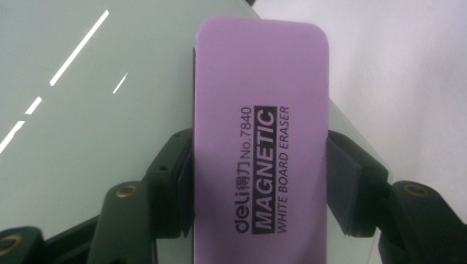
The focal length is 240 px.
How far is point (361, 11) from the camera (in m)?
0.329
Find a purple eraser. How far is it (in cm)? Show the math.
Position in the image: (261, 79)
Endpoints: (194, 140), (325, 140)
Size in the image = 325 - 194 = 131 px
Physical size ~ 4.5 cm
Distance = focal length * physical size / size in the image = 240 * 4.5 / 131 = 8.2 cm
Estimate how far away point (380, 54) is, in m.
0.281
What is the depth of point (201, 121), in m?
0.080
